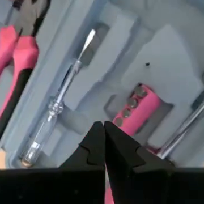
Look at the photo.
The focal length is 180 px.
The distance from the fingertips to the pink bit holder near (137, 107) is 1.5 in.
